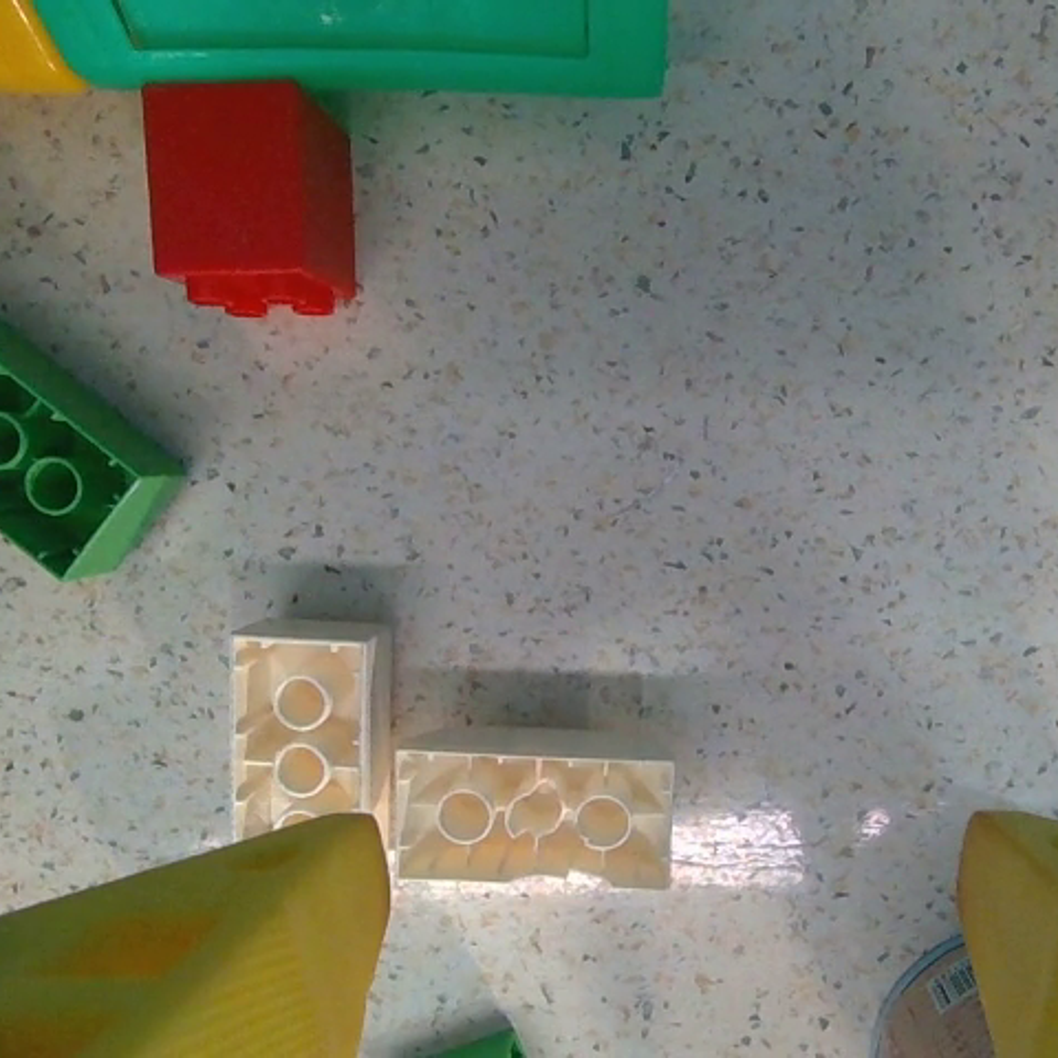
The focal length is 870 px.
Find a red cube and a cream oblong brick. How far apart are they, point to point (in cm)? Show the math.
Red cube: pixel (245, 159), depth ≈ 17.5 cm
Cream oblong brick: pixel (494, 803), depth ≈ 19.9 cm
Gap in the image plane ≈ 14.7 cm
Depth gap = 19.9 - 17.5 = 2.4 cm
Distance = √(gap in the image plane² + depth gap²) = √(14.7² + 2.4²) = 14.9 cm
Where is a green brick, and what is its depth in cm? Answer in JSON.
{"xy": [49, 463], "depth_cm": 19.3}
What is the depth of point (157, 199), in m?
0.176
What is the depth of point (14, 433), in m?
0.199
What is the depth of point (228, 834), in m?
0.223
